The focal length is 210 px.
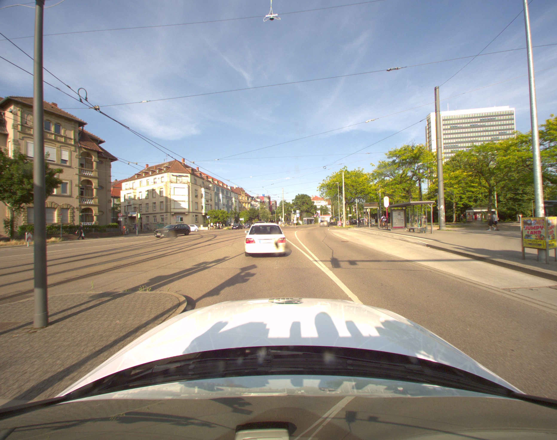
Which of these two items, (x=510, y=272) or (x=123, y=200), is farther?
(x=123, y=200)

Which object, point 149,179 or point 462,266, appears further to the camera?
point 149,179

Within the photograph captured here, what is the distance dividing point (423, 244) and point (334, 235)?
10.7m

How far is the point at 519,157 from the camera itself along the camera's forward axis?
20.5 m

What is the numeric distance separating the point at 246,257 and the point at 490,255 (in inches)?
341

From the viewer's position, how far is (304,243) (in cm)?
1394

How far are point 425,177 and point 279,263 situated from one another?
80.5ft

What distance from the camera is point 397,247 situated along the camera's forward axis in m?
10.6

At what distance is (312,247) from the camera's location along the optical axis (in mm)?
12084

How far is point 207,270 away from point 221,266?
704mm

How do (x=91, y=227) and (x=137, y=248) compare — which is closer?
(x=137, y=248)

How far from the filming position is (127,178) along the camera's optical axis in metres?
62.2

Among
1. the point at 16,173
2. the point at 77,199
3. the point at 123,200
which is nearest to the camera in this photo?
the point at 16,173

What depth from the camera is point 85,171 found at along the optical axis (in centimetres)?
2949

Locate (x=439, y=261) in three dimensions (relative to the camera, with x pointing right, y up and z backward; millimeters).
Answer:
(5318, -1434, -7077)

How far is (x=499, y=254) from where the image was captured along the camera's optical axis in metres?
7.14

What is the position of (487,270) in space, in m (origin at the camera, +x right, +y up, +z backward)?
(5.66, -1.41, -5.76)

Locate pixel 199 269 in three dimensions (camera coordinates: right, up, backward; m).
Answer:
(-2.65, -1.62, -6.69)

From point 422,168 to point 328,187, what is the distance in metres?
23.0

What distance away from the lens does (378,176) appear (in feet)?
95.0

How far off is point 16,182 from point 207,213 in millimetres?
40127

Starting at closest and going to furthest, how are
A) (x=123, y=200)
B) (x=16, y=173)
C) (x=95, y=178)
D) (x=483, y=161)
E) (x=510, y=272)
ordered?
(x=510, y=272) < (x=16, y=173) < (x=483, y=161) < (x=95, y=178) < (x=123, y=200)

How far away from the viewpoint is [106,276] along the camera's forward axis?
6.07 m
